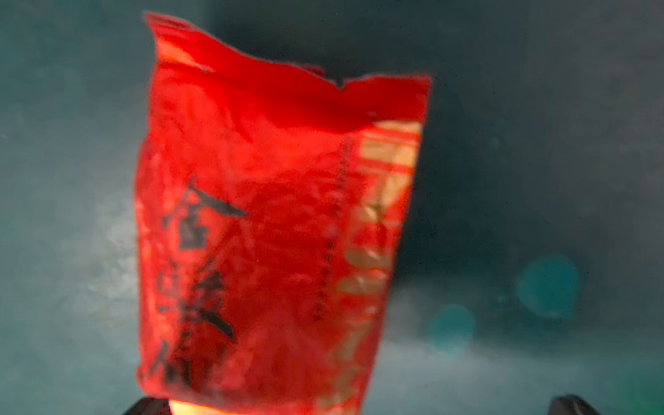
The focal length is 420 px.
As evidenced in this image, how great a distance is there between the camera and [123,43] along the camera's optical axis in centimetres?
10.0

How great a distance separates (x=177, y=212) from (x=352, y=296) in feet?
0.13

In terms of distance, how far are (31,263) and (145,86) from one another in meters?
0.06

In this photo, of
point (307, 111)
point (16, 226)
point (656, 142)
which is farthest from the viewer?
point (16, 226)

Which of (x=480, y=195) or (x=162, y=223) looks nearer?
(x=162, y=223)

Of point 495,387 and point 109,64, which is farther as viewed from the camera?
point 495,387

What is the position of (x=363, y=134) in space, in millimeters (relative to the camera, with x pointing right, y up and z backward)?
(6, 13, -79)

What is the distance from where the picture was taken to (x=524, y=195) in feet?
0.35

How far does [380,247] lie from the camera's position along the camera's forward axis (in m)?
0.09

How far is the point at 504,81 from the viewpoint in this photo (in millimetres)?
97

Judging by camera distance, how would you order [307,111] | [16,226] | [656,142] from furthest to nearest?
[16,226] → [656,142] → [307,111]

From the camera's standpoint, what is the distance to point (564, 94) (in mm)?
97

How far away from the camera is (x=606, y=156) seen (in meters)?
0.10

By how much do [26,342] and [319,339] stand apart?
0.10 metres

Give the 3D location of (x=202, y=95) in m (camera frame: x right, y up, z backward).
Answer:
(-0.023, 0.019, -0.077)

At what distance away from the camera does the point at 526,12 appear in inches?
3.60

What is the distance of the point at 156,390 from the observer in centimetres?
9.4

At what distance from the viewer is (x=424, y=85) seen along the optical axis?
0.08 metres

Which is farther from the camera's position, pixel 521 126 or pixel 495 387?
pixel 495 387

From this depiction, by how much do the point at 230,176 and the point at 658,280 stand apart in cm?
11.5

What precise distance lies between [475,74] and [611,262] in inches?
2.42

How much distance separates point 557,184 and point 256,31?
8.1 cm

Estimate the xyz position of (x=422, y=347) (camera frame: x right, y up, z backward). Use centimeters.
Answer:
(2.7, -3.8, -12.6)
